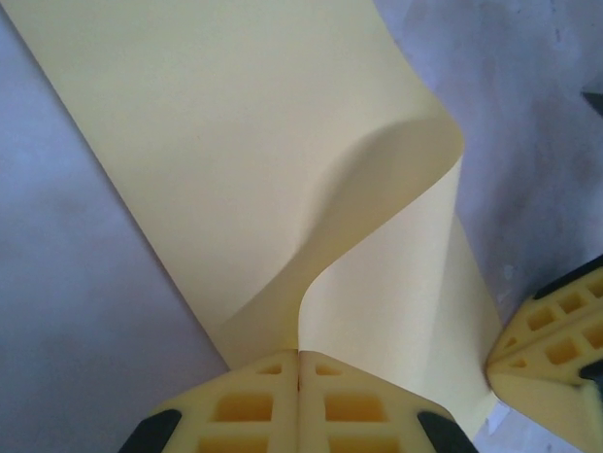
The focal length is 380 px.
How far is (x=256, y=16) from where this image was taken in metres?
0.103

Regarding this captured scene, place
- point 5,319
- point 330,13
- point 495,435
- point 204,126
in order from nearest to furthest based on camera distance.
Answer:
point 5,319
point 204,126
point 330,13
point 495,435

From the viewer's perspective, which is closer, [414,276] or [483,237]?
[414,276]

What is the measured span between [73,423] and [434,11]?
6.57 inches

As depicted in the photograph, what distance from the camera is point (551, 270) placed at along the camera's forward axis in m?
0.176

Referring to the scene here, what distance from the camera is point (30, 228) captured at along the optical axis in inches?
2.97

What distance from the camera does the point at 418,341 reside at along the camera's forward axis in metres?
0.123

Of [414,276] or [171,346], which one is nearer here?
[171,346]

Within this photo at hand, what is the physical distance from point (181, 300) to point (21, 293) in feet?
0.104

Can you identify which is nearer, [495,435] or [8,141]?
[8,141]

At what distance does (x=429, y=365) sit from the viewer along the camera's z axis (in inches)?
5.13

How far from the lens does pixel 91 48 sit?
82 millimetres

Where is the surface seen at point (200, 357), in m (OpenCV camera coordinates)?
(-0.025, 0.032, 0.092)

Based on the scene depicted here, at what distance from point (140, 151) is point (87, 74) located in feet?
0.063

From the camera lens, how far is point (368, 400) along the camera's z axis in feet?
0.235

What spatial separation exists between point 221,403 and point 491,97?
0.154m

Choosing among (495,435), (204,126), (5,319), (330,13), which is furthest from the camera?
(495,435)

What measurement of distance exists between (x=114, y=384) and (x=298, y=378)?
0.041m

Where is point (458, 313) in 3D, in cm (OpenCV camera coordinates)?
(5.8, 3.2, 14.1)

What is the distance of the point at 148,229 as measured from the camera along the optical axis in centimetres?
8.7

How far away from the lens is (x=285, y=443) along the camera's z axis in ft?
0.183

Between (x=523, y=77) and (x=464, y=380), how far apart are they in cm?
13.2

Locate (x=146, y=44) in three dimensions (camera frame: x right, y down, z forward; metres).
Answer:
(-0.036, -0.042, 0.088)
